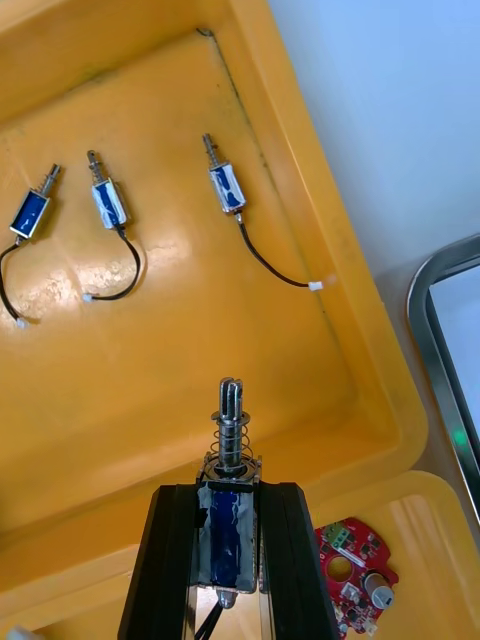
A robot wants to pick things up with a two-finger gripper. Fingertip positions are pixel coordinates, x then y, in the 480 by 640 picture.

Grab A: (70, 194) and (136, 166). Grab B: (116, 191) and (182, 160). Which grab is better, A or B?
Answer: A

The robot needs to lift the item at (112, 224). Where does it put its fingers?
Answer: [[84, 206], [136, 185]]

